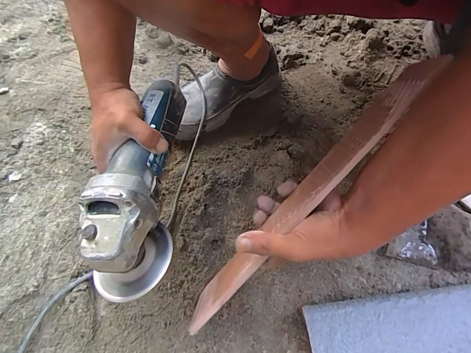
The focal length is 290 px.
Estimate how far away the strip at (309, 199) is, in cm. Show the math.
Endpoints: (435, 58), (188, 329)
Physical span: about 41.6 cm
Span in pixels = sqrt((435 - 188)^2 + (329 - 58)^2) = 367 px
Distance from the camera = focal length * physical span / span in pixels = 290 * 41.6 / 367 = 32.9 cm
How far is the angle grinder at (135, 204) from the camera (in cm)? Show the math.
Endpoints: (150, 85), (130, 301)
Physical span: about 26.1 cm
Span in pixels = sqrt((150 - 130)^2 + (301 - 85)^2) = 217 px
Distance from the camera = focal length * physical span / span in pixels = 290 * 26.1 / 217 = 34.9 cm
